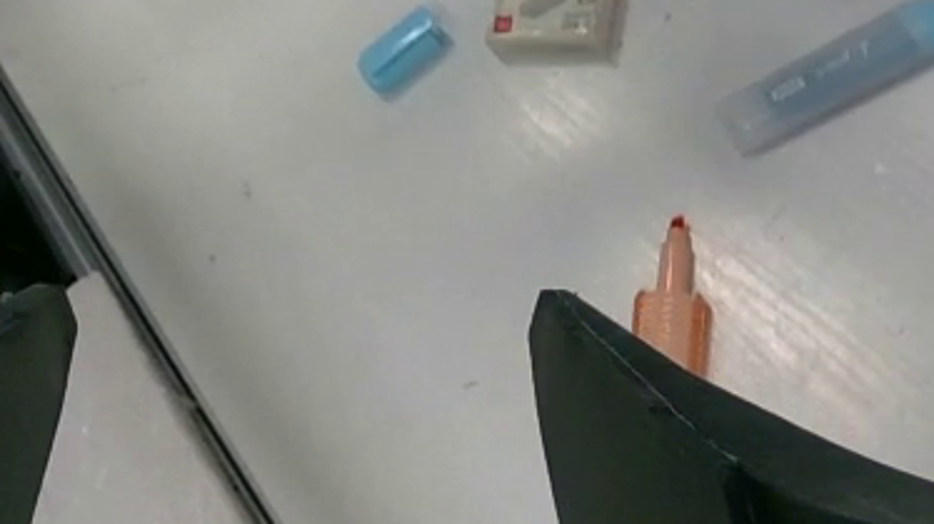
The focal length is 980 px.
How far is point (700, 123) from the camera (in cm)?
39.9
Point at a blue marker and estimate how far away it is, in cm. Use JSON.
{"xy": [915, 36], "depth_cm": 36.0}
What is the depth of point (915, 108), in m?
0.360
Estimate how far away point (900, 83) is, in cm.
36.5
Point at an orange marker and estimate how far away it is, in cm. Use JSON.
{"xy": [670, 310], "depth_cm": 37.1}
